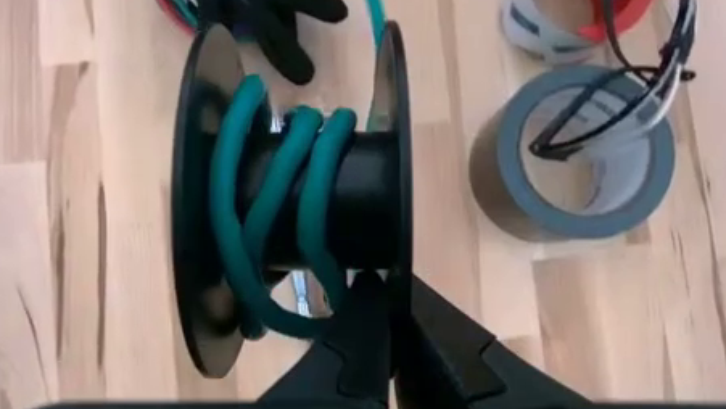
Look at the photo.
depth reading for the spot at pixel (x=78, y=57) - 0.39 meters
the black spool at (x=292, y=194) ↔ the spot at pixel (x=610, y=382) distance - 0.35 meters
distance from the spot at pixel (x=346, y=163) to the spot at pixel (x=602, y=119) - 0.26 meters
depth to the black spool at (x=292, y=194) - 0.11 meters
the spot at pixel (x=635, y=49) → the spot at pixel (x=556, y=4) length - 0.07 meters
